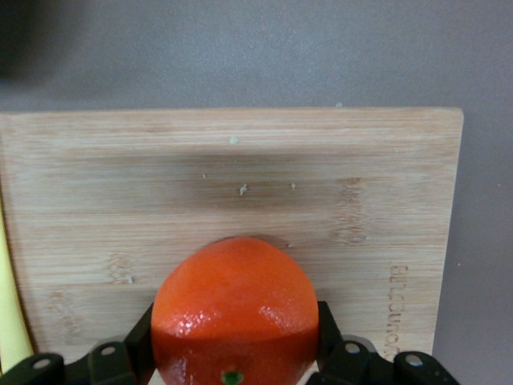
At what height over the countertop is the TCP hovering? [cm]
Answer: 2.3
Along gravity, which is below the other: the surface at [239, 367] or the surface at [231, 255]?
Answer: surface at [231, 255]
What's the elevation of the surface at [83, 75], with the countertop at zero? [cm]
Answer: 0.0
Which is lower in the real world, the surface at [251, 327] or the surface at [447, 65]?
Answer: surface at [447, 65]
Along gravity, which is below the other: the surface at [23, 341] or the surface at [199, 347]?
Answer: surface at [23, 341]
